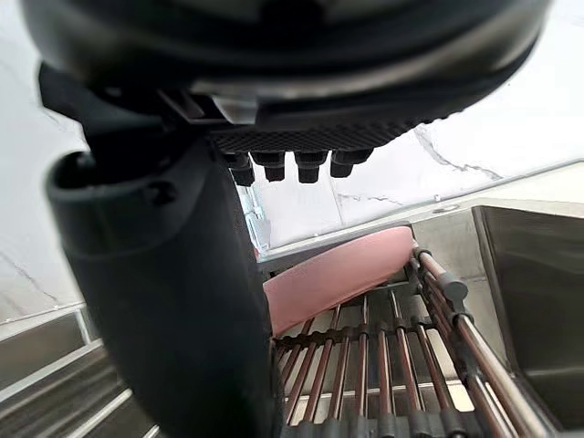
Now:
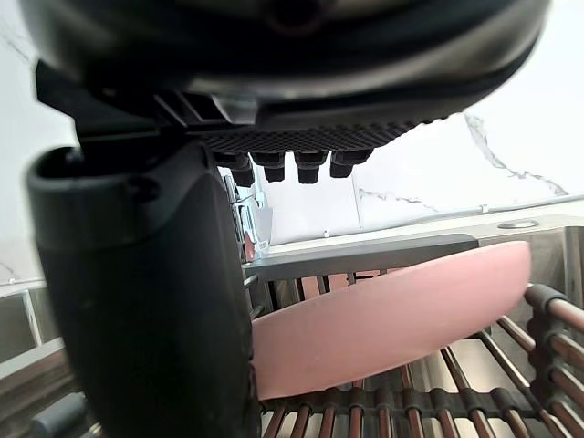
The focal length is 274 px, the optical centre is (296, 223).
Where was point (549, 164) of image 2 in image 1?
[484, 157]
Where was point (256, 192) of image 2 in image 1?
[255, 207]
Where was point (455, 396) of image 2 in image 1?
[393, 324]
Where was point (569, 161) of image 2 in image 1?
[499, 152]
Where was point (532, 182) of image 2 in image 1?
[472, 172]
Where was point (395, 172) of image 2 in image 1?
[364, 177]
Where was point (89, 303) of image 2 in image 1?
on the gripper
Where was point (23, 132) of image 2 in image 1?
hidden
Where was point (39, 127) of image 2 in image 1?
hidden
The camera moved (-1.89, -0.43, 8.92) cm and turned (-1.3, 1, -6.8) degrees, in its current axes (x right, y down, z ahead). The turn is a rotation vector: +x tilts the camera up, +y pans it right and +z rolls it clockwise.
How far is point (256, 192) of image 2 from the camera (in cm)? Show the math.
Same point in image 1: (255, 207)
Lens distortion: small
With the camera's turn undone = (255, 207) rotated by (1.3, -1, 6.8) degrees = (253, 196)
Shift in y = 196 - 192 = 4 px, too small to triangulate
Depth by eye ~ 36.6 cm
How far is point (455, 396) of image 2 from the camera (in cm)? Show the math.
Same point in image 1: (393, 324)
Lens distortion: small
With the camera's turn undone = (393, 324) rotated by (1.3, -1, 6.8) degrees = (375, 327)
Shift in x = 375 - 455 = -80 px
Pixels from centre = 375 - 296 = 79 px
Depth = (focal length * move right - pixels from centre * move ahead) / shift = (274 * (-1.89) - 79 * 8.92) / (-80) = (-517.86 - 704.68) / (-80) = -1222.54 / (-80) = 15.3 cm
